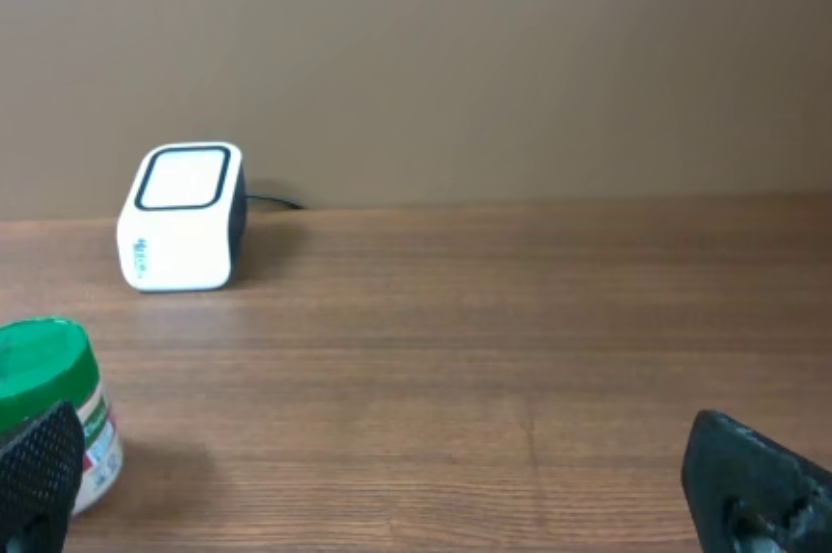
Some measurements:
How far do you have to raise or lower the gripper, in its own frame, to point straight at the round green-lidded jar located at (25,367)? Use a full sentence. The gripper's vertical error to the round green-lidded jar located at (25,367), expressed in its own frame, is 11.5 centimeters down.
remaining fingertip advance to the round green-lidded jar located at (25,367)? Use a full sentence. The axial distance from the jaws to the round green-lidded jar located at (25,367) is 15.9 centimeters.
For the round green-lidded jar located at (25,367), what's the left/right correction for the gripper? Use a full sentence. The lateral shift required before the jaws line up with the round green-lidded jar located at (25,367) is 16.8 centimeters left.
